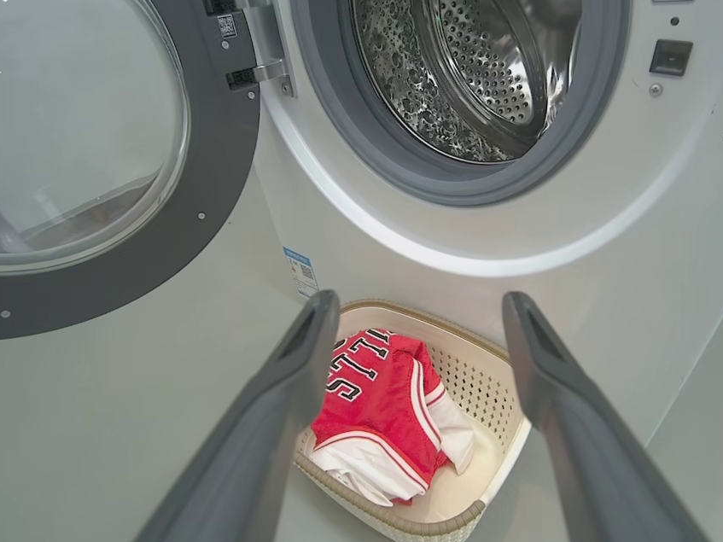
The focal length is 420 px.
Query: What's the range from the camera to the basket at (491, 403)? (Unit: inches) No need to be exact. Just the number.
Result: 20
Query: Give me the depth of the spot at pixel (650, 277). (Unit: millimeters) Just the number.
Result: 319
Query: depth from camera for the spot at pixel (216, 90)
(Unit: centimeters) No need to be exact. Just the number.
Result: 44
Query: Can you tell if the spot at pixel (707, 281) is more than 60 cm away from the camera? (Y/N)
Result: N
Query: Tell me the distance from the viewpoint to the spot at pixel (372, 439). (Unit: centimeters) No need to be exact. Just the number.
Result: 46
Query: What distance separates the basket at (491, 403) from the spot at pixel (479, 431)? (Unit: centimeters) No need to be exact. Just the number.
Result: 4
